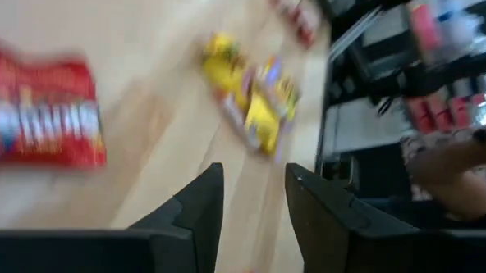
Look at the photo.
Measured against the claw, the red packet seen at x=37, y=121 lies left.
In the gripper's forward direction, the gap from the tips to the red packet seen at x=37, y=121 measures 2.7 cm.
